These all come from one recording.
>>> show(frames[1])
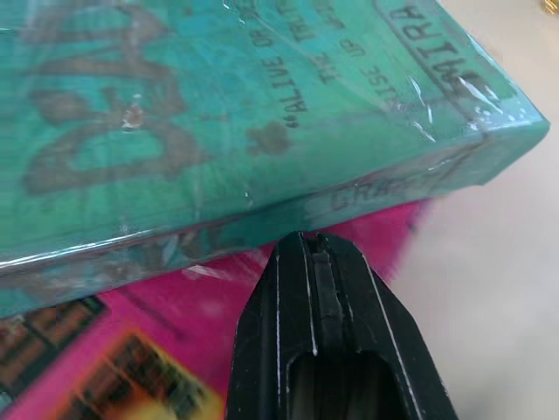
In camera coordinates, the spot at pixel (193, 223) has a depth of 8.0 cm.
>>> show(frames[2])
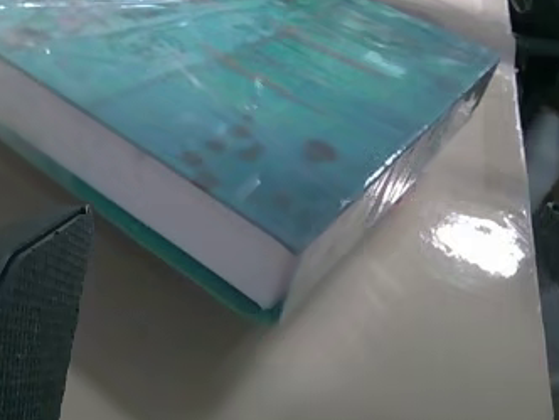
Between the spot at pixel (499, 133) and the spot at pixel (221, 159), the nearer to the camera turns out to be the spot at pixel (221, 159).
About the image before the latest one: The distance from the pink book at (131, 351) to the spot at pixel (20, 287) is 3.1 cm.
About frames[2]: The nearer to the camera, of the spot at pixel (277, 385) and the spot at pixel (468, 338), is the spot at pixel (277, 385).
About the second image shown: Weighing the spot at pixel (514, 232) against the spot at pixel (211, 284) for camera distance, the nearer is the spot at pixel (211, 284).
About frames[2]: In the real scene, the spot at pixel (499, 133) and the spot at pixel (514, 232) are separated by 7.1 cm, point to point.
